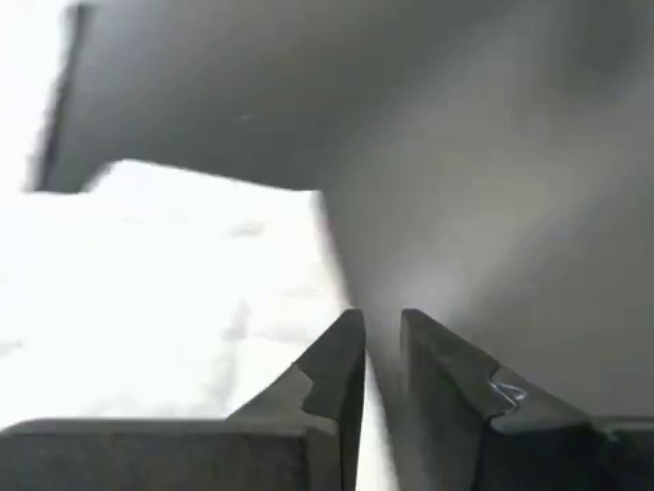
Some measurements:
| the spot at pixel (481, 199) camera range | 21 centimetres. |
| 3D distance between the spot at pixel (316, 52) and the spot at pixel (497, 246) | 13 centimetres. |
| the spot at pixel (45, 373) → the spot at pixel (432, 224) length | 18 centimetres. |
